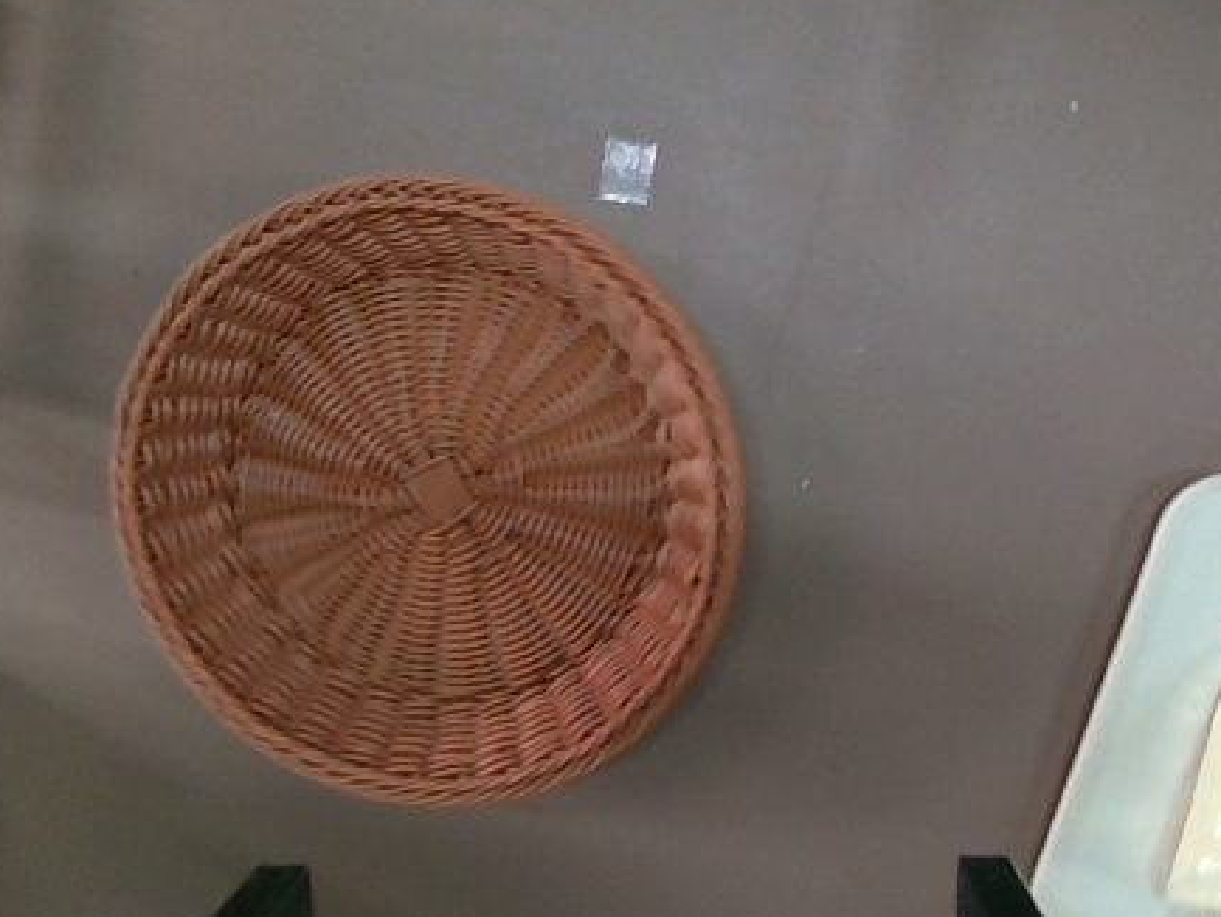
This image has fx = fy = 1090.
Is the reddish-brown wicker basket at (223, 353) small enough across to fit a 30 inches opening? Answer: yes
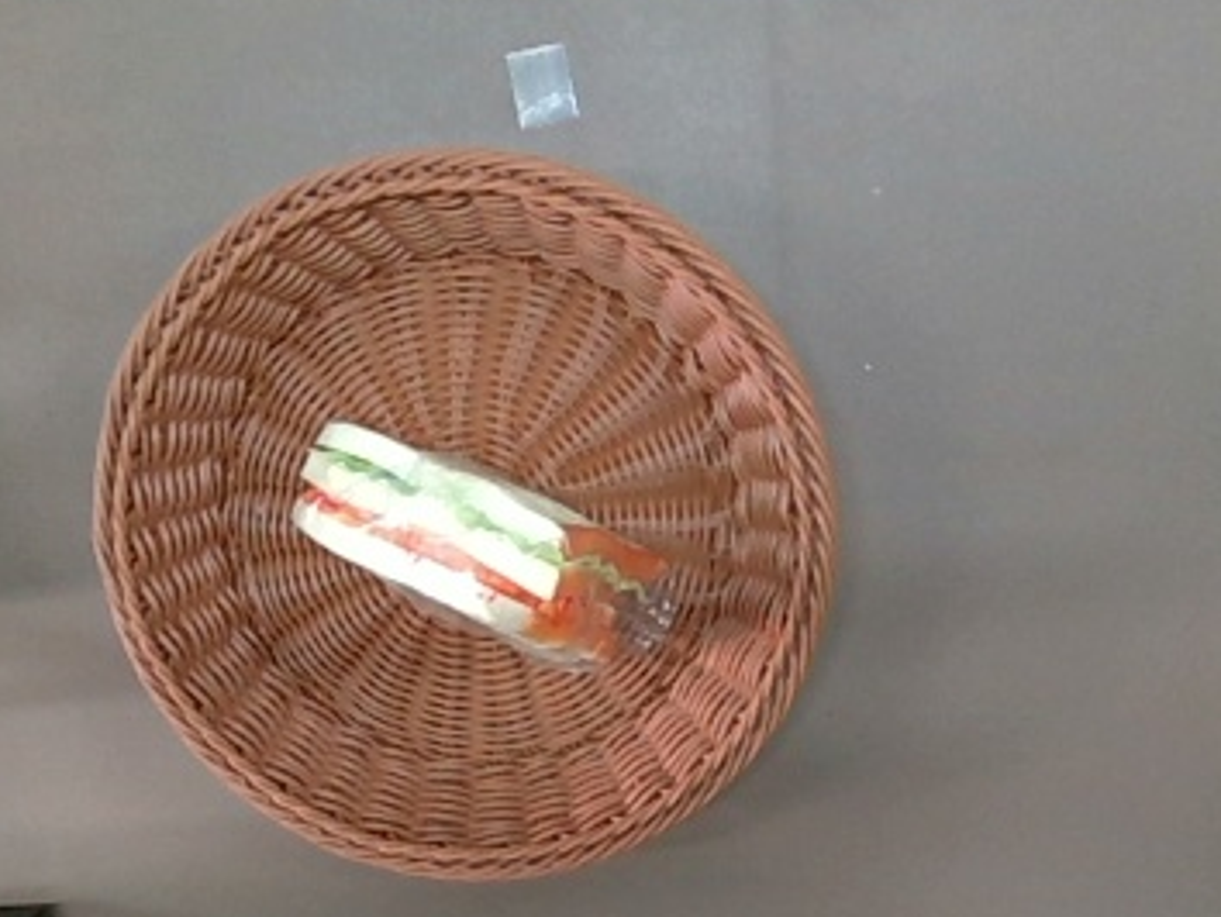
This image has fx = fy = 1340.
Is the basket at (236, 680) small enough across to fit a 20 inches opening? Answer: yes
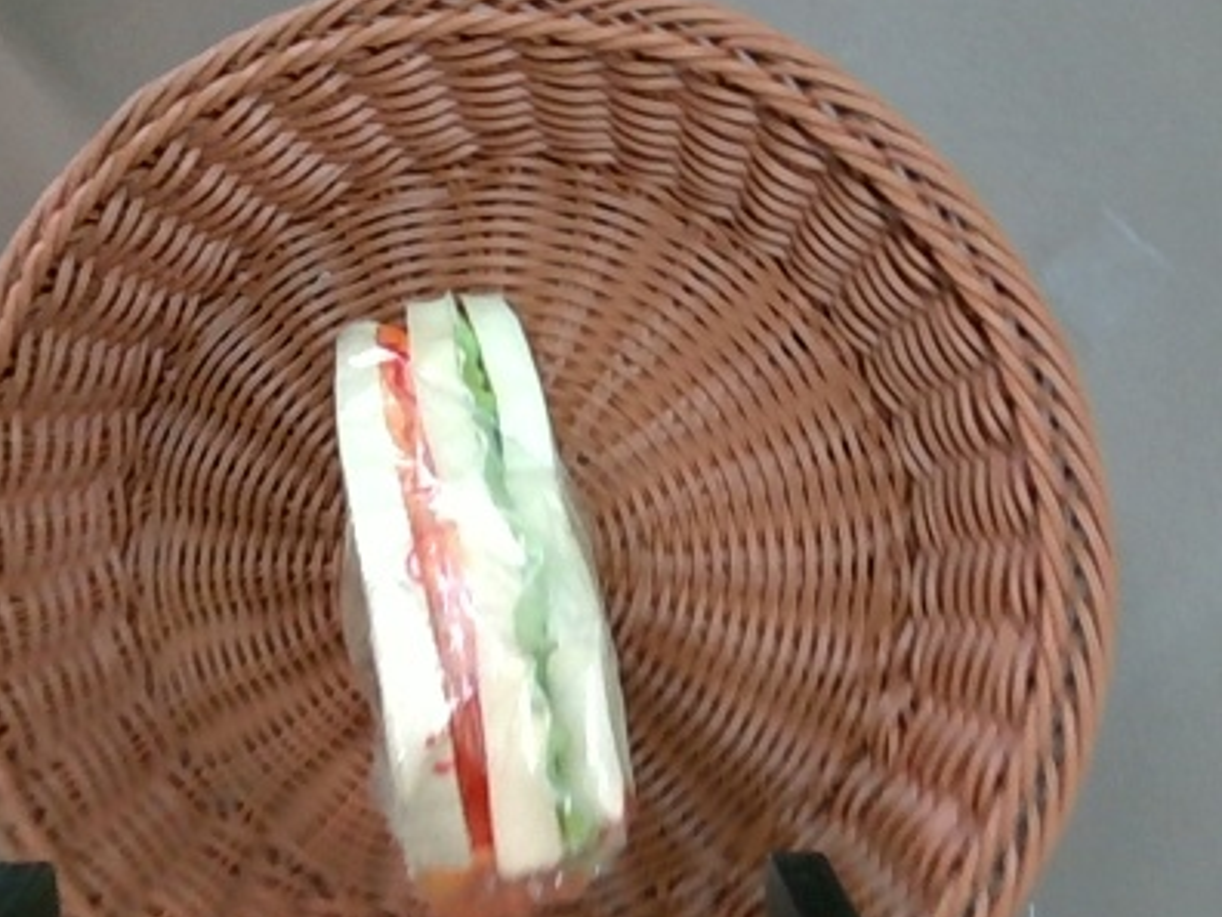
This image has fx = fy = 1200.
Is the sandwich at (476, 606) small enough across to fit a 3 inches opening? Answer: yes
